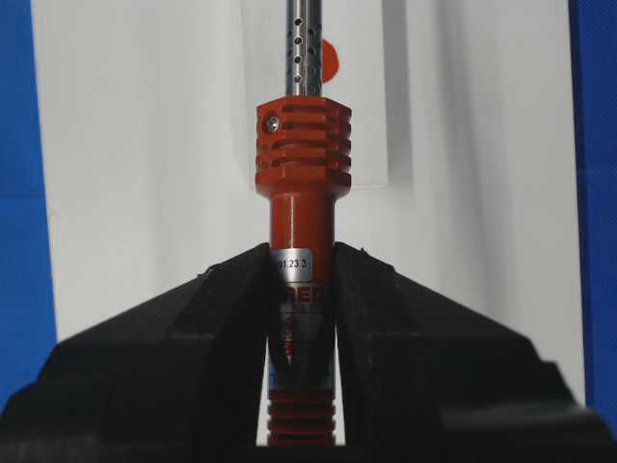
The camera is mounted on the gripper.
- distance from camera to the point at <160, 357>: 7.8cm
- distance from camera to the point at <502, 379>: 7.4cm
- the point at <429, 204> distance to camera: 26.4cm
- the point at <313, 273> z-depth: 15.0cm
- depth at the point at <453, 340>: 8.1cm
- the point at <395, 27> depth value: 26.2cm
